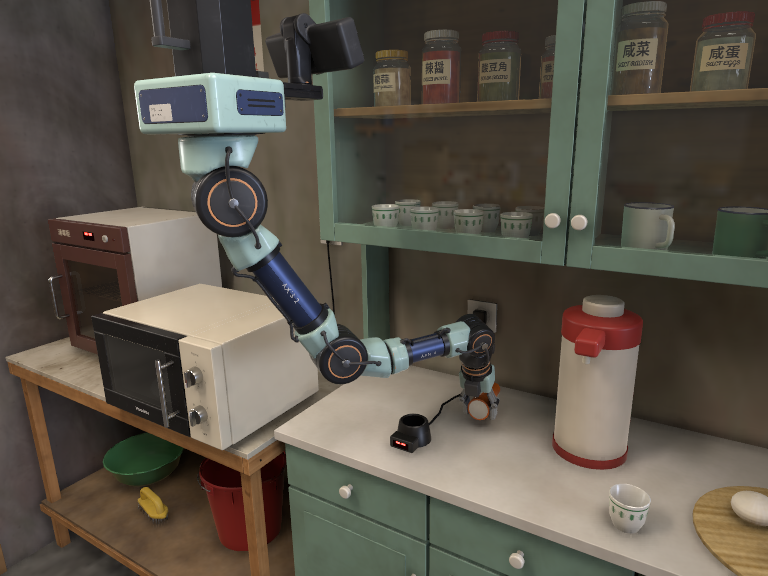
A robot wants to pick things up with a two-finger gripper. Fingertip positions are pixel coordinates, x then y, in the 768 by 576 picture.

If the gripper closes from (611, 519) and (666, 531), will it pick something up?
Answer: No

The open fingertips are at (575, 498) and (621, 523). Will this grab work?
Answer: No

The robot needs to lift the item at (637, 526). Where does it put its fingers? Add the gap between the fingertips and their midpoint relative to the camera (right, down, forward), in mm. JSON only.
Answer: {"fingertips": [[600, 511], [656, 525]], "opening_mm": 90, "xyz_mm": [426, 404, 942]}

